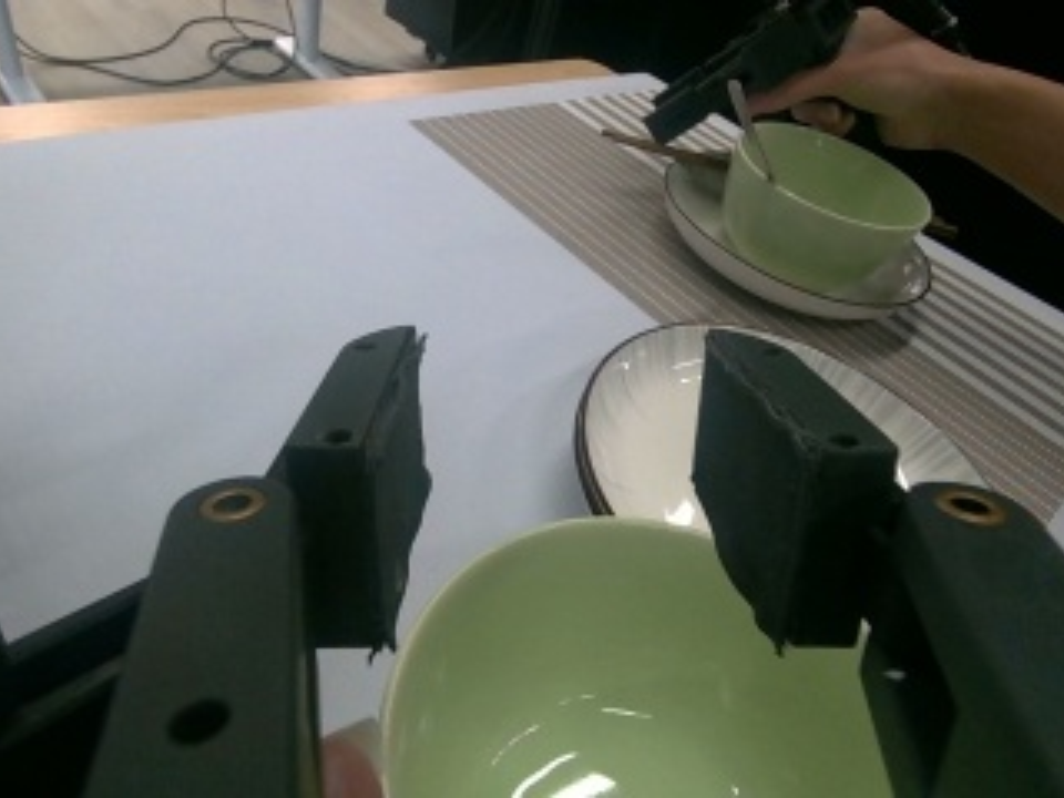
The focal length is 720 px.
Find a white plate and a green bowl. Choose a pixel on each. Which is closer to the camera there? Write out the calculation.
White plate: at (896, 287), depth ≈ 44.0 cm
Green bowl: at (826, 224), depth ≈ 39.0 cm
Comparison: 39.0 < 44.0
Closer: green bowl
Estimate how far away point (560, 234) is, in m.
0.447
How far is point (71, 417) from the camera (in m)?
0.269
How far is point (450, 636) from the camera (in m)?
0.156
